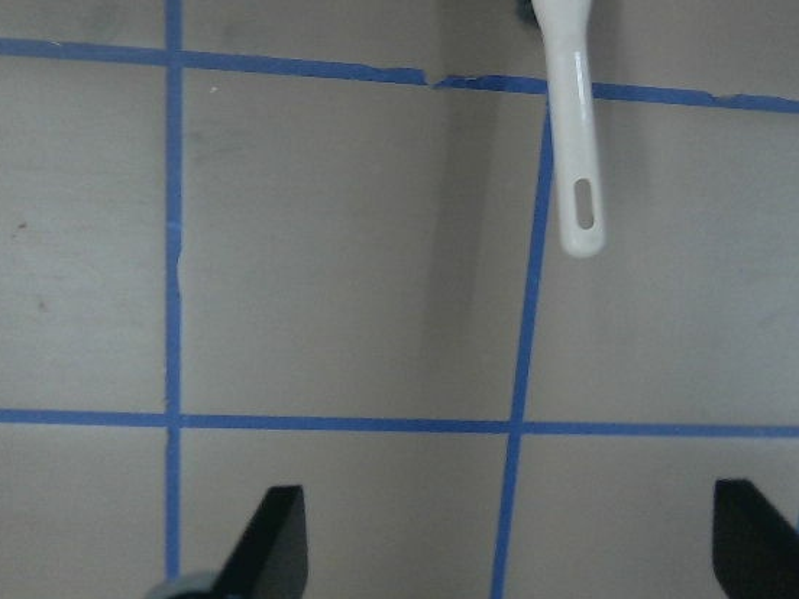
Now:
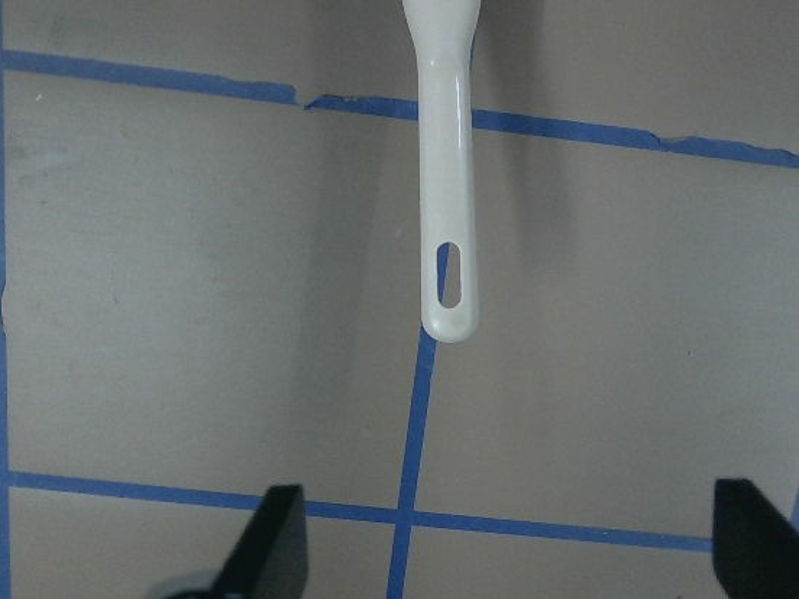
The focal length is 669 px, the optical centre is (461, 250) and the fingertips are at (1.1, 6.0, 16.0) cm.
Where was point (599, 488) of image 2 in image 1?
[671, 390]
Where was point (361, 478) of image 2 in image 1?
[480, 396]
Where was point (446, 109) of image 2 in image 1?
[571, 76]
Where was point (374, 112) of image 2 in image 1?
[489, 87]
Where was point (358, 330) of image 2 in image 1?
[477, 269]
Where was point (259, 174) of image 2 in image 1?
[396, 143]
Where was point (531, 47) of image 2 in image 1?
[614, 28]
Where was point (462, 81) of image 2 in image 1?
[583, 54]
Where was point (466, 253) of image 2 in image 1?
[596, 186]
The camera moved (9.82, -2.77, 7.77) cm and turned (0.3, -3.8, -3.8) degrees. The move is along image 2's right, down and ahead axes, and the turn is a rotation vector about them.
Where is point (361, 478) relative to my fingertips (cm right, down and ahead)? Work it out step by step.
In image 1: (480, 396)
Lens distortion: small
With the camera's turn undone = (480, 396) rotated by (-0.3, 3.8, 3.8) degrees = (515, 403)
Parallax in x = 515 - 361 = 154 px
Pixels from centre = 515 - 461 = 54 px
Depth = (focal length * move right - pixels from centre * move ahead) / parallax = (669 * 9.82 - 54 * 7.77) / 154 = (6569.58 - 419.58) / 154 = 6150 / 154 = 39.9 cm
Right of the camera = (x - centre x) * depth / focal length = (361 - 461) * 39.9 / 669 = -6.0 cm
Down from the camera = (y - centre y) * depth / focal length = (478 - 250) * 39.9 / 669 = 13.6 cm
From the fingertips = (right, down, depth) - fingertips = (-6.0, 13.6, 39.9) - (1.1, 6.0, 16.0) = (-7.1, 7.6, 23.9) cm
Would closing now pinch that exact spot? no
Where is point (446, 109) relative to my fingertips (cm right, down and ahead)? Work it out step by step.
In image 1: (571, 76)
Lens distortion: small
With the camera's turn undone = (571, 76) rotated by (-0.3, 3.8, 3.8) degrees = (628, 87)
Parallax in x = 628 - 446 = 182 px
Pixels from centre = 628 - 461 = 167 px
Depth = (focal length * move right - pixels from centre * move ahead) / parallax = (669 * 9.82 - 167 * 7.77) / 182 = (6569.58 - 1297.59) / 182 = 5271.99 / 182 = 29.0 cm
Right of the camera = (x - centre x) * depth / focal length = (446 - 461) * 29.0 / 669 = -0.7 cm
Down from the camera = (y - centre y) * depth / focal length = (109 - 250) * 29.0 / 669 = -6.1 cm
From the fingertips = (right, down, depth) - fingertips = (-0.7, -6.1, 29.0) - (1.1, 6.0, 16.0) = (-1.8, -12.1, 13.0) cm
Would closing now pinch that exact spot? no
